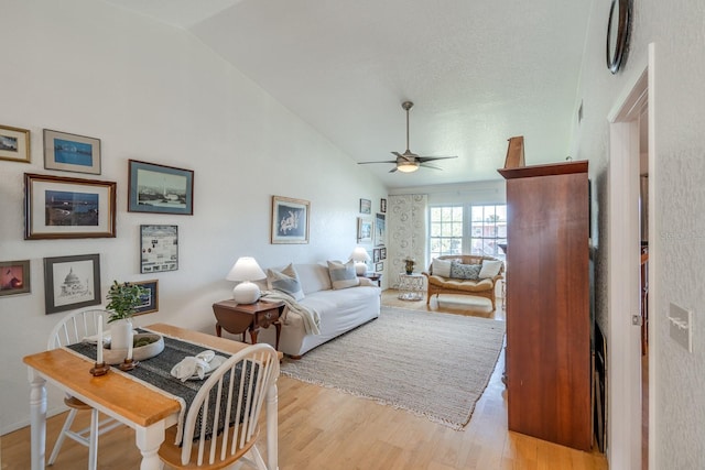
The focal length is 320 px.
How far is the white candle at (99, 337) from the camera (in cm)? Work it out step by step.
Opposite edges: (99, 314), (99, 366)
True span ≈ 22.5 cm
Span in the image = 366 − 314 = 52 px
Depth = focal length × true span ÷ span in the image = 320 × 22.5 ÷ 52 = 138.5 cm
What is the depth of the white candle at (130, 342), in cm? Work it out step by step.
Opposite edges: (132, 328), (129, 360)
True span ≈ 15.6 cm
Span in the image = √((132 − 129)² + (360 − 328)²) = 32 px
Depth = focal length × true span ÷ span in the image = 320 × 15.6 ÷ 32 = 156.0 cm
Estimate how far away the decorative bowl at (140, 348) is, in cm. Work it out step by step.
Opposite edges: (103, 354), (164, 342)
True span ≈ 30.6 cm
Span in the image = √((164 − 103)² + (354 − 342)²) = 62 px
Depth = focal length × true span ÷ span in the image = 320 × 30.6 ÷ 62 = 157.9 cm
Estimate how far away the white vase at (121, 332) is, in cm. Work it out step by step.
Opposite edges: (121, 319), (121, 350)
True span ≈ 15.0 cm
Span in the image = 350 − 319 = 31 px
Depth = focal length × true span ÷ span in the image = 320 × 15.0 ÷ 31 = 154.8 cm
